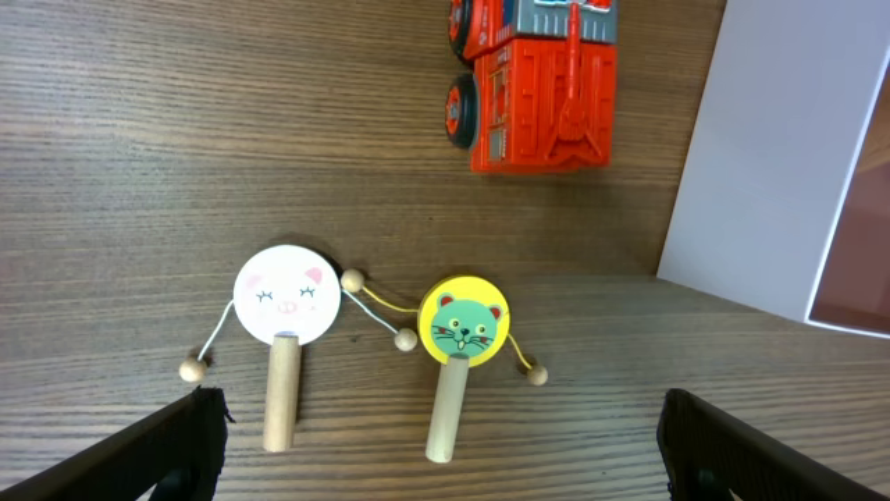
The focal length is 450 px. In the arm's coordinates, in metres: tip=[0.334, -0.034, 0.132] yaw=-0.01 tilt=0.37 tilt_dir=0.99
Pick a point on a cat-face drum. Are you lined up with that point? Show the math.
Cat-face drum: pixel (465, 312)
Where the gripper would land: (386, 275)
Error right in the picture ≈ 0.040 m
Error up in the picture ≈ -0.020 m
Picture right, in the arm's axes = (cos(yaw), sin(yaw)) = (cos(-0.01), sin(-0.01)) = (1.000, -0.010)
Picture up, in the arm's axes = (-sin(yaw), cos(yaw)) = (0.010, 1.000)
Move = error right * picture right + error up * picture up = 0.040 * (1.000, -0.010) + (-0.020) * (0.010, 1.000) = (0.040, -0.020) m
New position = tip + move = (0.334, -0.034) + (0.040, -0.020) = (0.374, -0.054) m
Length of the move = sqrt(0.040^2 + (-0.020)^2) = 0.045 m
Lined up (within 0.02 m)? 0.045 >= 0.02, so no
